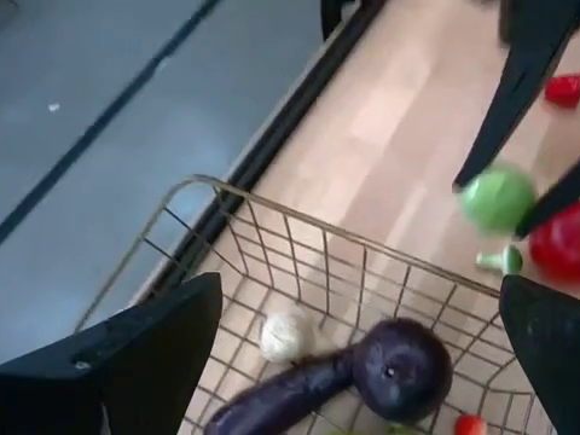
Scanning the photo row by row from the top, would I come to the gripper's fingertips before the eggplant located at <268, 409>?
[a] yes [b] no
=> [a]
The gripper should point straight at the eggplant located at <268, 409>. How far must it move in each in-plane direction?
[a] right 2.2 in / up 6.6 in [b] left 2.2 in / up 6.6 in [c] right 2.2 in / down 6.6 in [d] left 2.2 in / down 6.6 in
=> [d]
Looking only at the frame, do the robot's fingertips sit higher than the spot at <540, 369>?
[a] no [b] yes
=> [b]
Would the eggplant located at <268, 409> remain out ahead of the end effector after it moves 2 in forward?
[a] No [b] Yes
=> [b]
